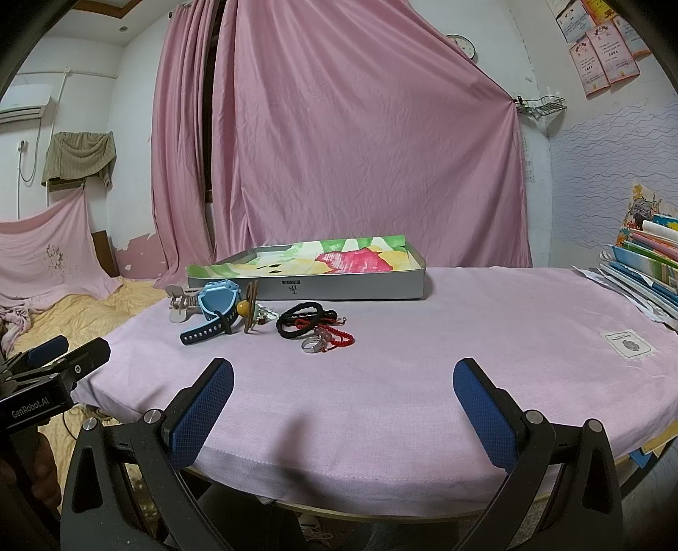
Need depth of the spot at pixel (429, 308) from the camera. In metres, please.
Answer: 0.284 metres.
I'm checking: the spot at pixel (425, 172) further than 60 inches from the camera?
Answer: Nope.
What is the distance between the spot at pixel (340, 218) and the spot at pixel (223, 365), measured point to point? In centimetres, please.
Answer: 109.8 centimetres.
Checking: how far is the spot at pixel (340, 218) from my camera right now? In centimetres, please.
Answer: 114.4 centimetres.
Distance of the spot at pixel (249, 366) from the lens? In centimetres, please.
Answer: 19.9 centimetres.
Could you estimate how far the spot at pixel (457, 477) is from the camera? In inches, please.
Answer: 3.6 inches.
